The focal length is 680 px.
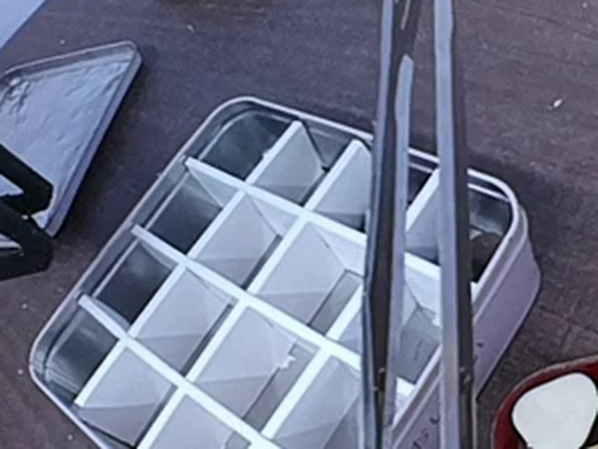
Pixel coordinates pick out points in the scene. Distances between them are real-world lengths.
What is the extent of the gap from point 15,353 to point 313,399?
0.24 m

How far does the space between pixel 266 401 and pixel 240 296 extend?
0.06 m

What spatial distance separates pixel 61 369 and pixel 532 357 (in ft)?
0.74

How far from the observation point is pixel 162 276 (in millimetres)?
349

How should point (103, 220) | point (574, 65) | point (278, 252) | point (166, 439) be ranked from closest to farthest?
point (166, 439) → point (278, 252) → point (574, 65) → point (103, 220)

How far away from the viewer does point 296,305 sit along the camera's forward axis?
0.31 meters

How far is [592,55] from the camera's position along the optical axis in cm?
35.0

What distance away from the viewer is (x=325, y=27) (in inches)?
18.04

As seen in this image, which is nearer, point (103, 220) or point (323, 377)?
point (323, 377)

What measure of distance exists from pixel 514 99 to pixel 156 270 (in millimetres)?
212

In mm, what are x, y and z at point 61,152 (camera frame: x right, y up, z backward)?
(-185, 55, -508)

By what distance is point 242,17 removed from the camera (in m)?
0.51

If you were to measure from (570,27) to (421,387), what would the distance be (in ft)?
0.82

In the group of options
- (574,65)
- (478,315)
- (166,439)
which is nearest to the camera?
(478,315)

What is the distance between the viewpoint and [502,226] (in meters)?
0.28

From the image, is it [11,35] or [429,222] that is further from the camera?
[11,35]

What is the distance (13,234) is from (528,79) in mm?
275

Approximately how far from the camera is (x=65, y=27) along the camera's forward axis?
25.12 inches

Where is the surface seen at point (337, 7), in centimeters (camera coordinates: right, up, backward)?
(2.5, 15.3, -46.7)

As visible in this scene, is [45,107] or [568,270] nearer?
[568,270]

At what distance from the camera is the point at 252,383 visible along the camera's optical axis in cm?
30.5

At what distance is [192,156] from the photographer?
358mm

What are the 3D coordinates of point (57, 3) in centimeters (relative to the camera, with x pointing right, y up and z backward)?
(-26.5, 23.4, -68.3)
